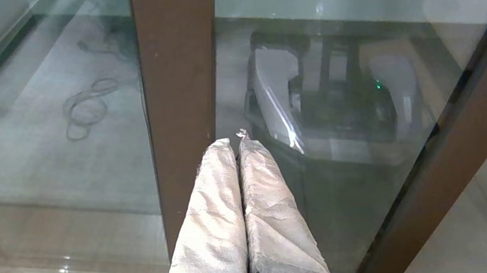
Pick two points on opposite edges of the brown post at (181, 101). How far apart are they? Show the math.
Real size ≈ 8.8 cm
Edges: (145, 107), (214, 97)
Apparent size = √((214 - 145)² + (107 - 97)²) = 70 px
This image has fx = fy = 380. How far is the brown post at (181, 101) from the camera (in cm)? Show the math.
Depth = focal length · real size / apparent size = 380 · 8.8 / 70 = 47.8 cm
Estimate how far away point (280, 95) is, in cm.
56.0
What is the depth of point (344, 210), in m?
0.758
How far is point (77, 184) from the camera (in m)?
0.686
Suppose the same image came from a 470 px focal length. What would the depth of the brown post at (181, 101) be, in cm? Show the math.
Depth = focal length · real size / apparent size = 470 · 8.8 / 70 = 59.1 cm
